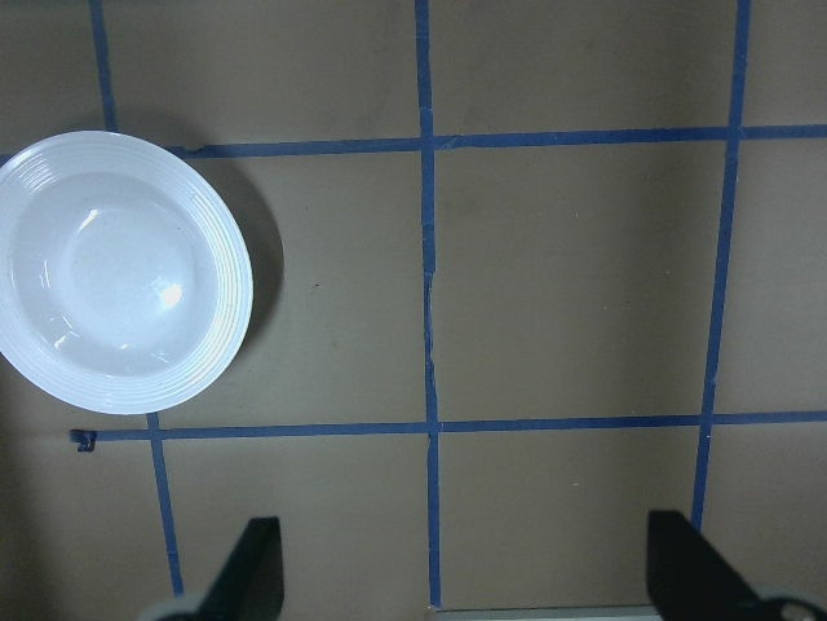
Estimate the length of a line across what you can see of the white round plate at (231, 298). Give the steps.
True size ≈ 22.2 cm
Edges: (126, 135), (126, 414)
Apparent size = 414 - 135 = 279 px
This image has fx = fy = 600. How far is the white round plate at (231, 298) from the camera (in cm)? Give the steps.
Depth = focal length × true size / apparent size = 600 × 22.2 / 279 = 47.7 cm
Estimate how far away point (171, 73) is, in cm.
45.9
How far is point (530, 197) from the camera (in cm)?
47.9
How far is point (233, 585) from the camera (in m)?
0.12
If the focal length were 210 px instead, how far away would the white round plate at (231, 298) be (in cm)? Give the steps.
Depth = focal length × true size / apparent size = 210 × 22.2 / 279 = 16.7 cm
